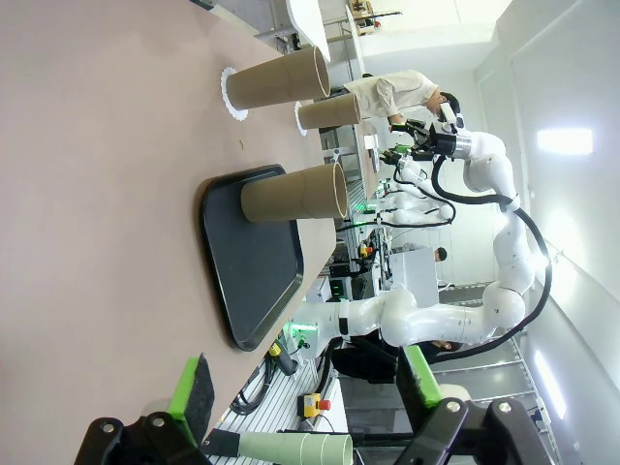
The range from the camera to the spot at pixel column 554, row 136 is 2.78 metres.
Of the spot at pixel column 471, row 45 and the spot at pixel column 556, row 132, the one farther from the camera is the spot at pixel column 471, row 45.
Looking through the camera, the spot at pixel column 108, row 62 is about 0.29 metres away.
